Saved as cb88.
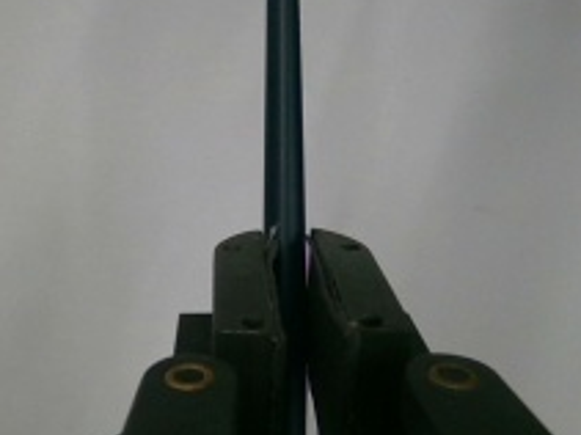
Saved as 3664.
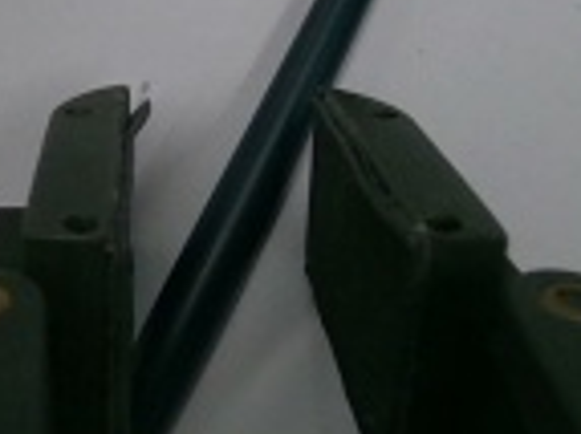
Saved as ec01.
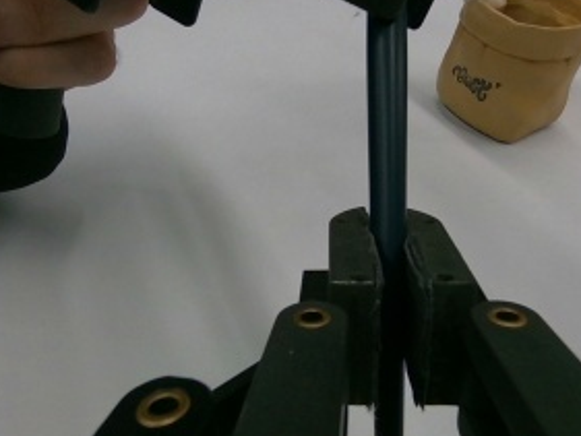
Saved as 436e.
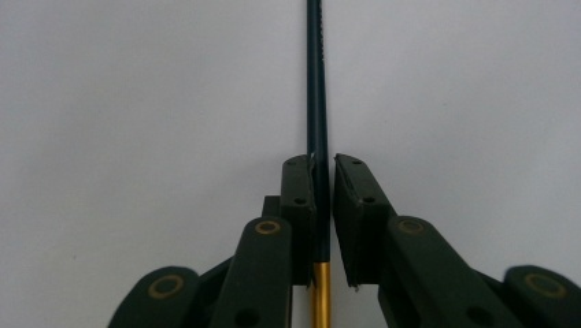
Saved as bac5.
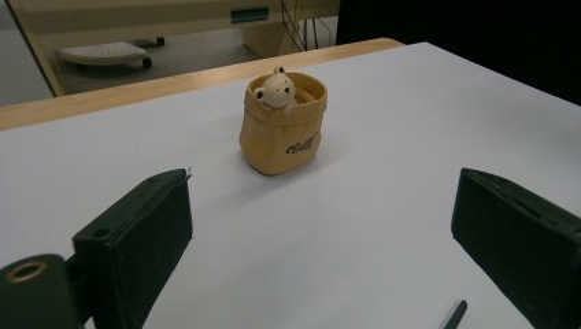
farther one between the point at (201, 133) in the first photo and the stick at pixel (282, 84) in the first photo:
point at (201, 133) in the first photo
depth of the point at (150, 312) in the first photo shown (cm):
18.2
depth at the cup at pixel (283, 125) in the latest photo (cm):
26.0
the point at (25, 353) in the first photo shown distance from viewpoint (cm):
17.3
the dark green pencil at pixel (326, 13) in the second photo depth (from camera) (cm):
11.8
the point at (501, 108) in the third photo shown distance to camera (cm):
26.1
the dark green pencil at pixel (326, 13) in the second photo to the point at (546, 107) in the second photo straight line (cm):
3.1
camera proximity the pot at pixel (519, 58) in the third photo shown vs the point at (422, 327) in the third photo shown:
point at (422, 327) in the third photo shown
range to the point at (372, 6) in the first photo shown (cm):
22.7
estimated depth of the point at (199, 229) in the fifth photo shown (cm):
24.4
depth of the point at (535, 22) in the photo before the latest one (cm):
11.2
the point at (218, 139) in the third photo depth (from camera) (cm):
29.6
